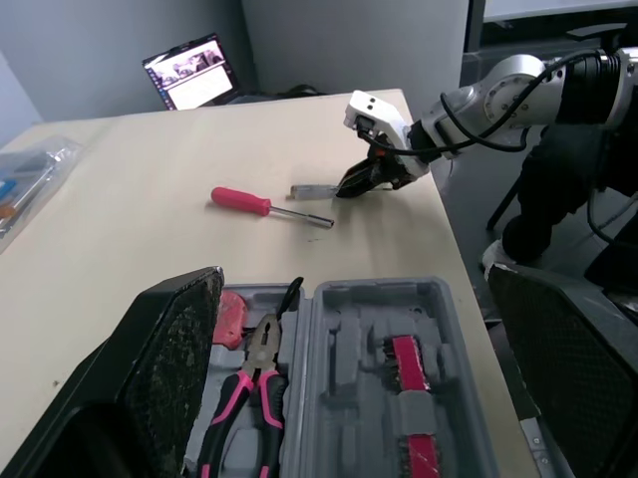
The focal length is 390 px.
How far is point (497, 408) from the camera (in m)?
0.270
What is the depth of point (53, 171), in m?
0.626
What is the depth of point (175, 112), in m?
0.789
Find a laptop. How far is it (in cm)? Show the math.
Location: (195, 71)
Edges: (159, 95), (230, 66)
Size in the image = sqrt((230 - 159)^2 + (95 - 66)^2) = 77 px
Physical size: about 21.5 cm
Distance from the camera = focal length * physical size / size in the image = 390 * 21.5 / 77 = 108.9 cm
